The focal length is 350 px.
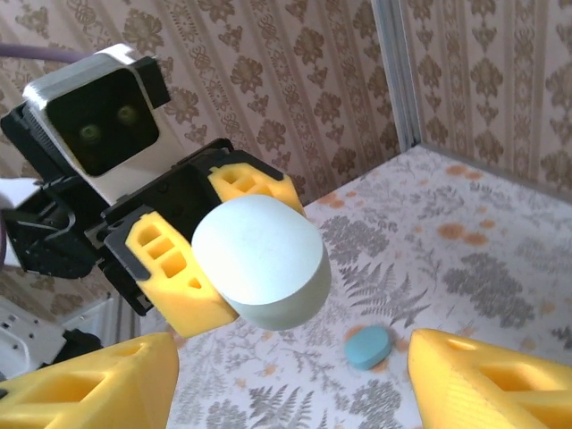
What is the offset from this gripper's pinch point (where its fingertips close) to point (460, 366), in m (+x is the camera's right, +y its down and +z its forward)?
(0.033, -0.005, -0.024)

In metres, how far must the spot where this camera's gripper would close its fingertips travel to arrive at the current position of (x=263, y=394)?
0.413

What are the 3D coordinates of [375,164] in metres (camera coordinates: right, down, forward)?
(0.222, -0.126, 0.890)

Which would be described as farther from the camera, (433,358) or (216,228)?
(216,228)

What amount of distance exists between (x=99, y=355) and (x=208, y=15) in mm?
680

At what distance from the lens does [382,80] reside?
2.620 feet

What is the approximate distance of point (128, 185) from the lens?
18.6 cm

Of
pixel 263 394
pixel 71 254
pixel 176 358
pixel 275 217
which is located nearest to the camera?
pixel 176 358

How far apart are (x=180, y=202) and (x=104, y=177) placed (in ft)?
0.129

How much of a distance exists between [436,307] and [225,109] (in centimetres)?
52.6

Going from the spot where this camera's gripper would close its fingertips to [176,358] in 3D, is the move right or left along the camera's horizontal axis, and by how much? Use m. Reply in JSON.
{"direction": "left", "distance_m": 0.031}

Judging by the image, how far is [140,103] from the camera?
0.160 metres

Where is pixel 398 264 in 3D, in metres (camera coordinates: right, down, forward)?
(0.173, 0.080, 0.549)

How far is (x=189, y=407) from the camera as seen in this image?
475 millimetres

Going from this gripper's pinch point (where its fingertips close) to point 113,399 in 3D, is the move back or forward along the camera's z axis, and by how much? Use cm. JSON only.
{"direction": "back", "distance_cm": 3.1}

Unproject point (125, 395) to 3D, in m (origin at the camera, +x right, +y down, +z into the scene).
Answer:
(-0.031, 0.035, 0.066)

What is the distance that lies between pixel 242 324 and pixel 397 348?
24.5 cm

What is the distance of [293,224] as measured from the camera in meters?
0.125

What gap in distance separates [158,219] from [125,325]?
602 millimetres

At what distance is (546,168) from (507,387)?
2.138 feet

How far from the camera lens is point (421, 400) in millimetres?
86

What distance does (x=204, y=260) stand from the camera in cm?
12.8

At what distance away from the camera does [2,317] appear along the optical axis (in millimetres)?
391

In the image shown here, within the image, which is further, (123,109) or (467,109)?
(467,109)

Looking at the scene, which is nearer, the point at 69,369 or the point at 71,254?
the point at 69,369

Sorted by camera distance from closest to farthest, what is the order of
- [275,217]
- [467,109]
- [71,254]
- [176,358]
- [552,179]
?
[176,358], [275,217], [71,254], [552,179], [467,109]

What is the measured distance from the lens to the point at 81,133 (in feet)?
0.484
